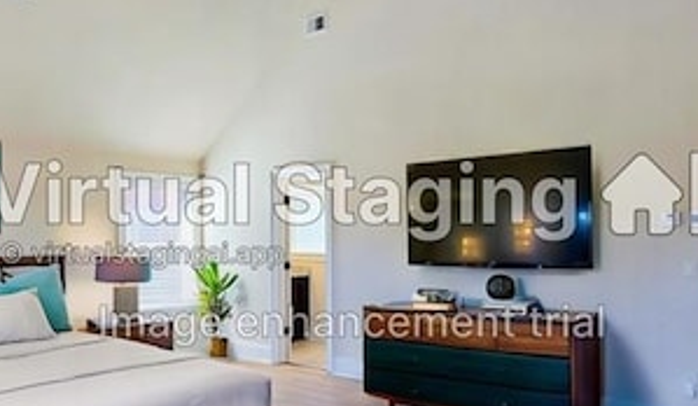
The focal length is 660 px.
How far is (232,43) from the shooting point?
628 centimetres

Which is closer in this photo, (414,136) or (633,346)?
(633,346)

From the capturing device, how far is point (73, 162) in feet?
21.1

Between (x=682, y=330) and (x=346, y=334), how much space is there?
122 inches

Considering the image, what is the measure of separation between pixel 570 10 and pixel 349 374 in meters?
3.80

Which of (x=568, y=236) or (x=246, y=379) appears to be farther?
(x=568, y=236)

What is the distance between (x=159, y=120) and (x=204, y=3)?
4.85 feet

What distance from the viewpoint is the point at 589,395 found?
4.49 meters

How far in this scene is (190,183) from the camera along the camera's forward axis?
755 centimetres

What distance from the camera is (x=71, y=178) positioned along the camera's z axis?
6410mm

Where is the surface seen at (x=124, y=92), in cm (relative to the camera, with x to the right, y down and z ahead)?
(-206, -100, 617)

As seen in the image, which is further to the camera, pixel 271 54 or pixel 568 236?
pixel 271 54

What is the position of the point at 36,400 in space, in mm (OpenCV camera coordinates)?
(-1447, 919, 3019)

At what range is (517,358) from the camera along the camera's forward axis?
442 centimetres

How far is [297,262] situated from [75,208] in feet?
11.3

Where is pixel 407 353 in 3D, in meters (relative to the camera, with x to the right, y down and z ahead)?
(0.44, 1.16, 4.98)

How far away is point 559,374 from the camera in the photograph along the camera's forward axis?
13.9 ft

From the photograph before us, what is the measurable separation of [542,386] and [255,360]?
3.86 m

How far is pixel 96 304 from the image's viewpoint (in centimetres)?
648

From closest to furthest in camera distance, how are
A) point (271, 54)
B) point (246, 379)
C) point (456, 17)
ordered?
point (246, 379) → point (456, 17) → point (271, 54)

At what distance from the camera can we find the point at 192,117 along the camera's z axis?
692 cm

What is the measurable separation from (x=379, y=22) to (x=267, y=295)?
308 cm

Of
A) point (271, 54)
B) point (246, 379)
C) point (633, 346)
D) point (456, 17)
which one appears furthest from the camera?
point (271, 54)
